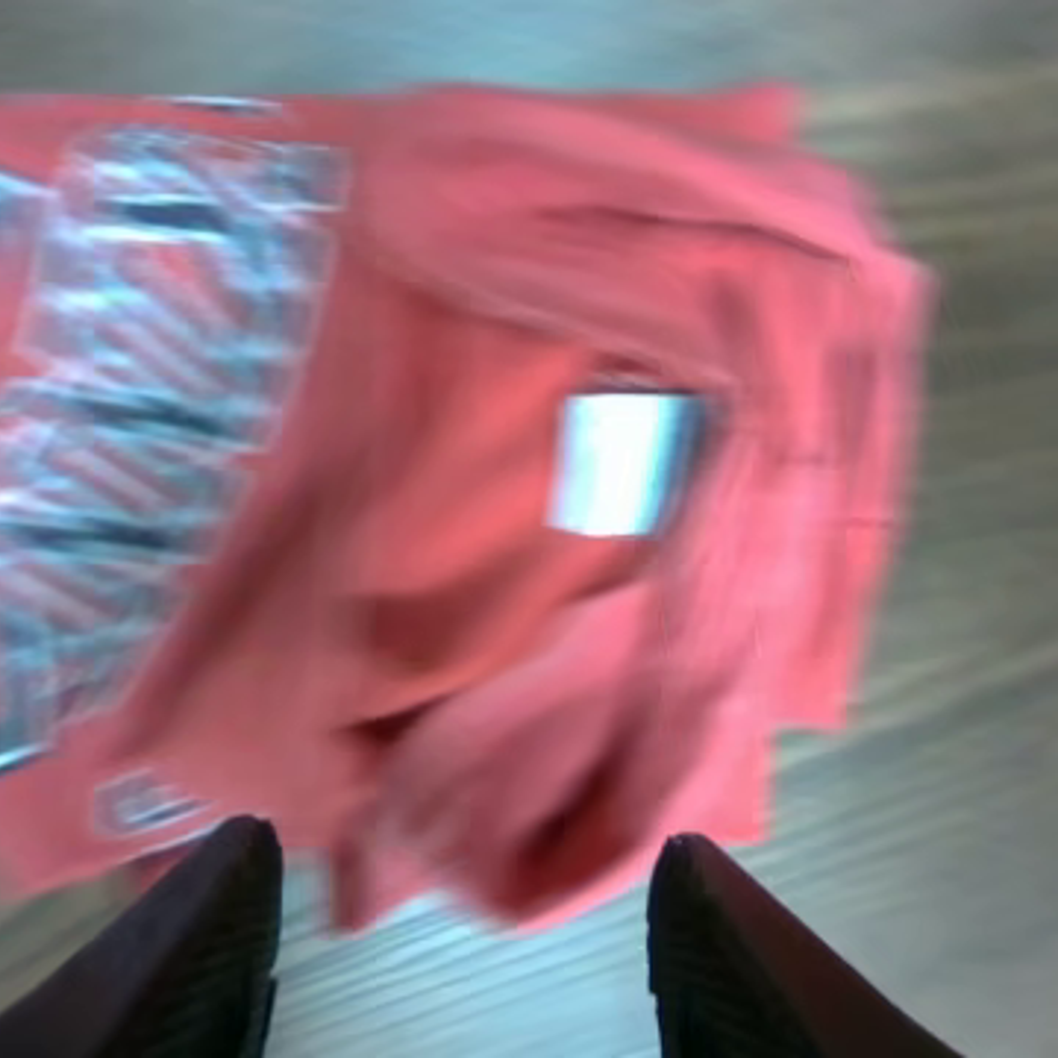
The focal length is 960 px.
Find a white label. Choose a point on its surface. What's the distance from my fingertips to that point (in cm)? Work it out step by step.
Where the fingertips would meet: at (464, 869), depth ~ 9.5 cm
White label: at (624, 427), depth ~ 19.6 cm
Forward = object depth - fingertip depth = 19.6 - 9.5 = 10.1 cm
Right of the fingertips ~ 3.2 cm
Down from the fingertips ~ -5.5 cm
Distance = sqrt(forward**2 + right**2 + down**2) = sqrt(10.1**2 + 3.2**2 + (-5.5)**2) = 11.9 cm
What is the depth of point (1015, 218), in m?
0.250
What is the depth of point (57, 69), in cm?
22.0
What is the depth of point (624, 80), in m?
0.231
